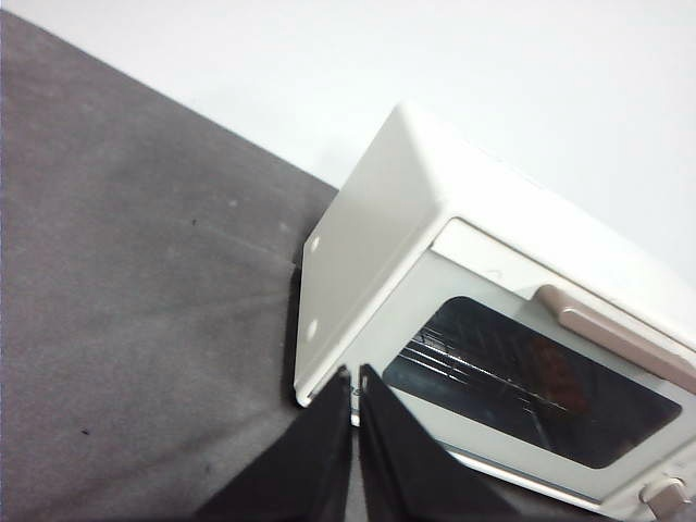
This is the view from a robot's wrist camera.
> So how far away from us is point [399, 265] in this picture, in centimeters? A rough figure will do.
28 centimeters
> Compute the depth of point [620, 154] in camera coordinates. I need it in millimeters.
718 millimeters
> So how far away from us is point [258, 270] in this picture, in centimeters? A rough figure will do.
48 centimeters
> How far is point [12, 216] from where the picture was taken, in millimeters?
364 millimeters
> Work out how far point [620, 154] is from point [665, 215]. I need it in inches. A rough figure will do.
6 inches
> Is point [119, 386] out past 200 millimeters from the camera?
yes
